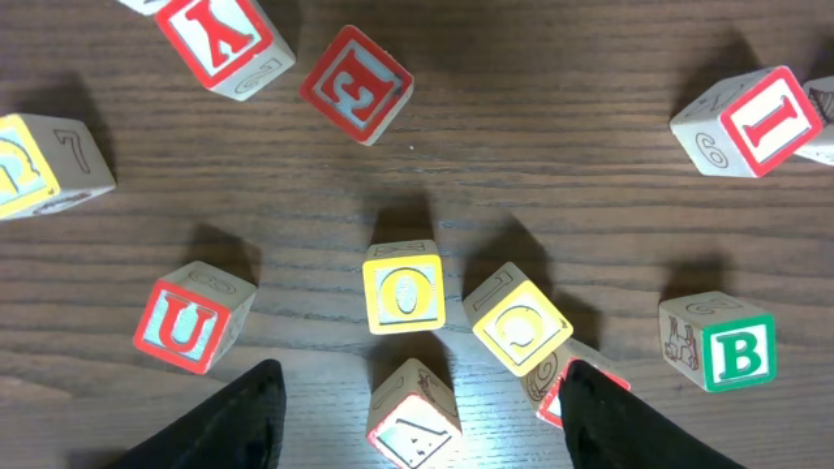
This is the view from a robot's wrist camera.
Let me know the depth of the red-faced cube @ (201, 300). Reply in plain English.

Estimated at 157 mm.

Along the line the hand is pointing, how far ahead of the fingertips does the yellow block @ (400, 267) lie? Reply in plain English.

66 mm or so.

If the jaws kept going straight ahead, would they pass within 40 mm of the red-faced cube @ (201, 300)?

Nope

